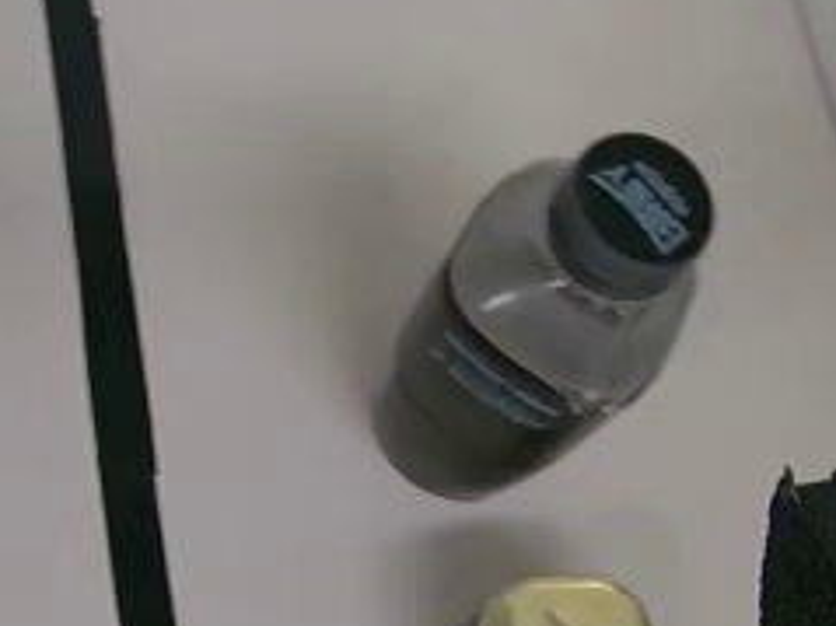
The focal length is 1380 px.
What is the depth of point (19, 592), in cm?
43.4
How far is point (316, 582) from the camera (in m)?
0.459
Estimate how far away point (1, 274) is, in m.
0.468
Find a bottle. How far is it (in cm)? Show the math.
Position in the image: (547, 319)
Endpoints: (448, 255), (650, 381)
Apparent span = √((650 − 448)² + (381 − 255)²) = 238 px
Real span ≈ 6.5 cm
Distance from the camera = focal length × real span / apparent span = 1380 × 6.5 / 238 = 37.7 cm
